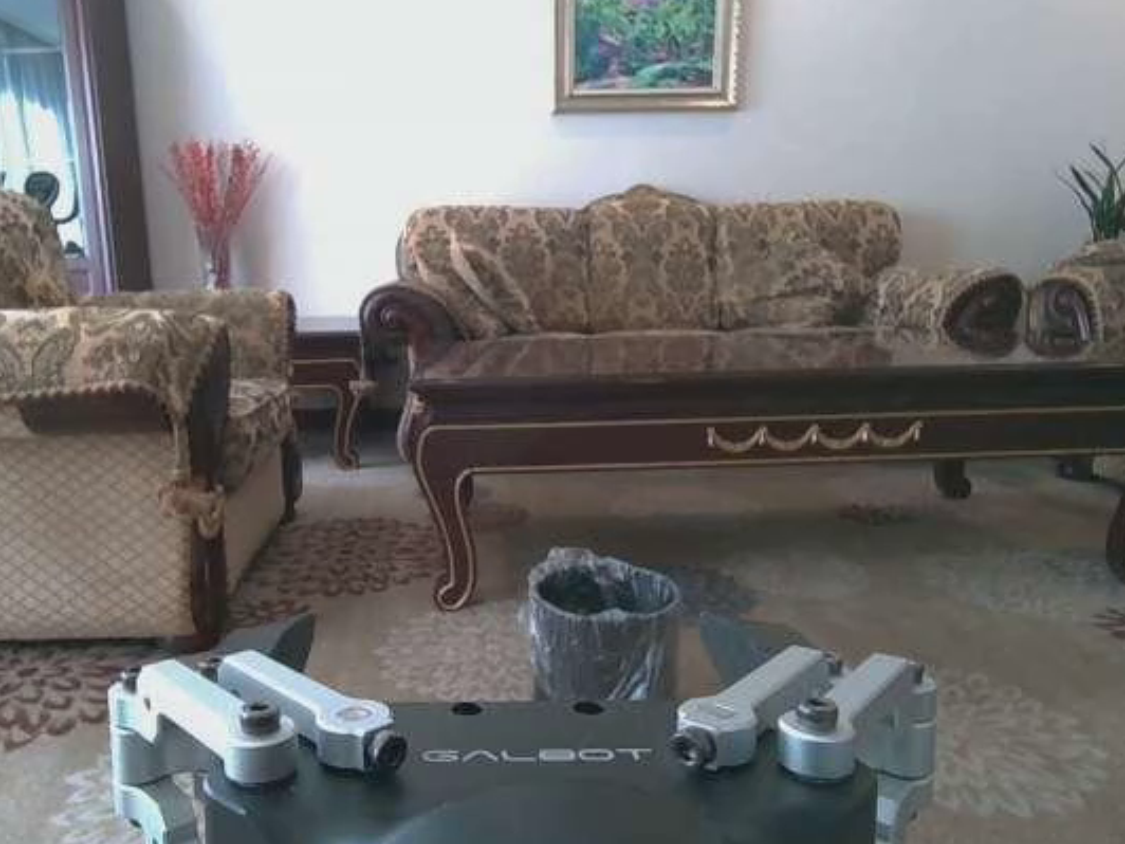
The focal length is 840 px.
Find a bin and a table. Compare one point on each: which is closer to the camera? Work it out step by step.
Bin: at (599, 633), depth: about 112.4 cm
Table: at (781, 402), depth: about 170.5 cm
Compare the depths: 112.4 < 170.5
Closer to the camera: bin
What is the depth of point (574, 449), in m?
1.723
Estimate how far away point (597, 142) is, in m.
3.565
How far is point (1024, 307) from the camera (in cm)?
282.6
